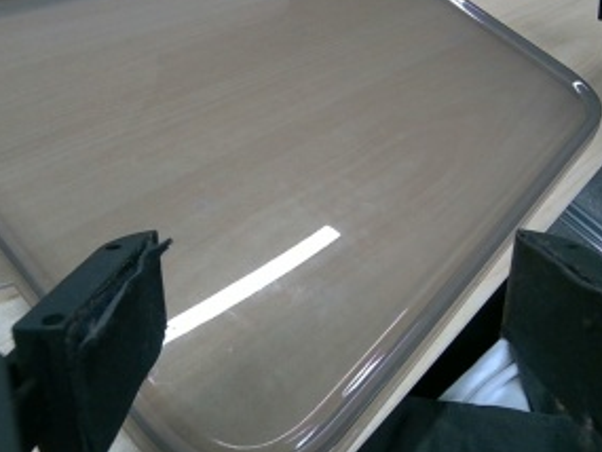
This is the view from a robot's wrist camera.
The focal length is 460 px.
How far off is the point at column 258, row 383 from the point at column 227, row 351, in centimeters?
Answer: 1.4 centimeters
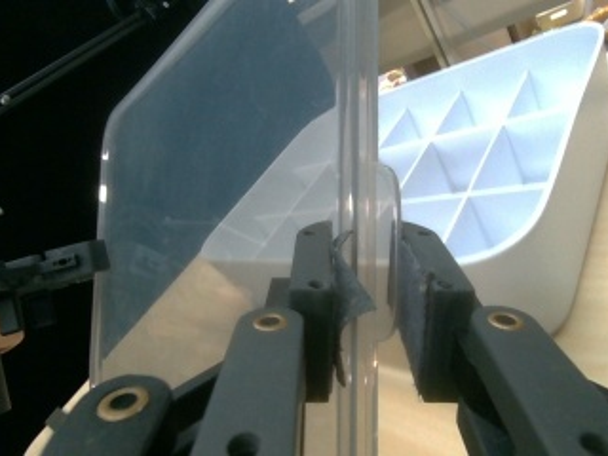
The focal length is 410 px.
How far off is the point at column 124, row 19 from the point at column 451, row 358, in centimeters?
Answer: 135.1 centimeters
